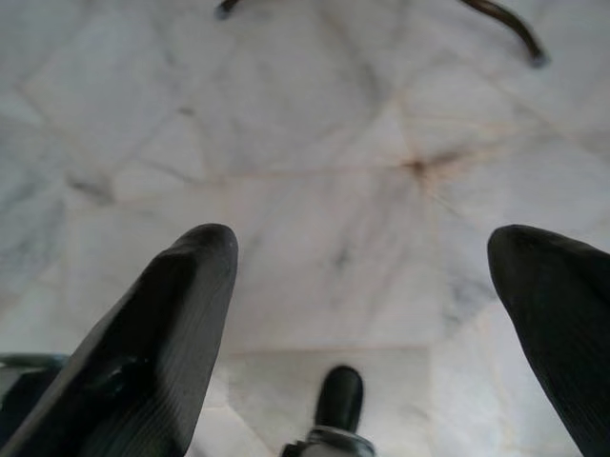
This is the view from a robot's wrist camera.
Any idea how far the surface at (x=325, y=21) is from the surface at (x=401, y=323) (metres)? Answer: 0.65
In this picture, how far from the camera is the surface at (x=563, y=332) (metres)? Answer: 0.07
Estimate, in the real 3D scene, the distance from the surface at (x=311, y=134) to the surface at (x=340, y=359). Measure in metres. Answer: 0.44
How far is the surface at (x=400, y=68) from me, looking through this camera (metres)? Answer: 0.80
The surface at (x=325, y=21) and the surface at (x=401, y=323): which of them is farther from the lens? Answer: surface at (x=325, y=21)
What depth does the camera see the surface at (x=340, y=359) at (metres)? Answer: 0.65
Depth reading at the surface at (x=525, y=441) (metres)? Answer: 0.59
